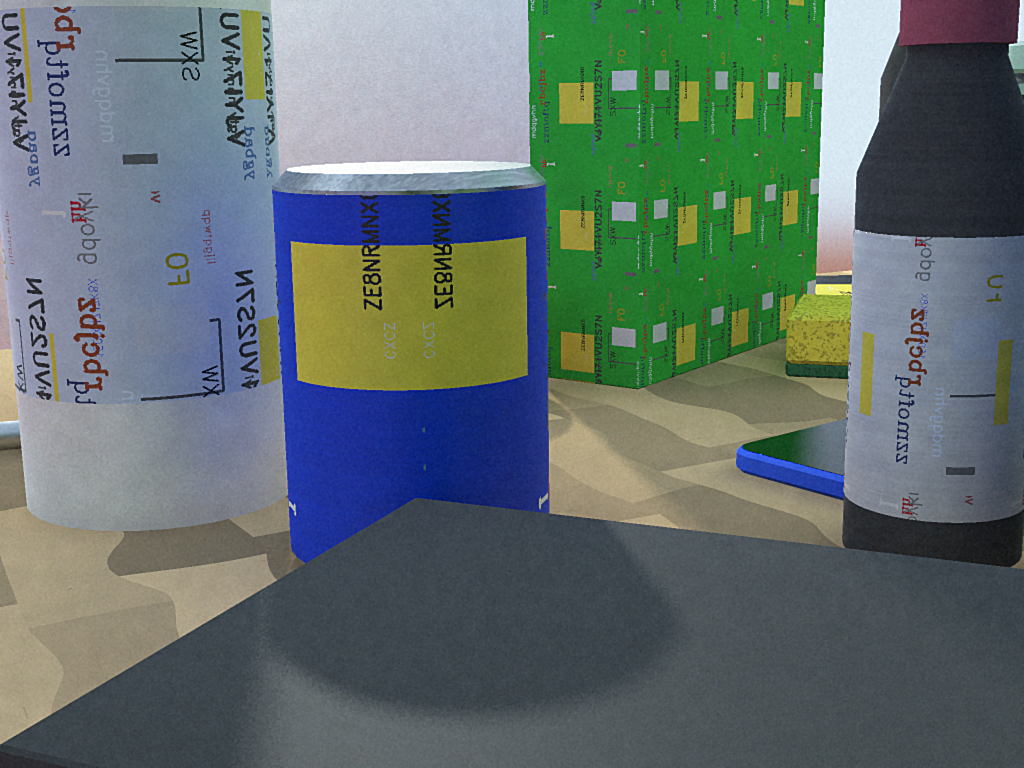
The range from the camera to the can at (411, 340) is 0.332 m.
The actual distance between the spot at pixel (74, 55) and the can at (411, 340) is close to 0.136 m.
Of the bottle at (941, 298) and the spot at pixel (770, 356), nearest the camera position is the bottle at (941, 298).
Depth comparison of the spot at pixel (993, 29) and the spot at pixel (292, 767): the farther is the spot at pixel (993, 29).
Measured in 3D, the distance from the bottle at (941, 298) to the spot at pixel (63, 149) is 0.248 m.
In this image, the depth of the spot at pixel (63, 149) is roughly 0.382 m.
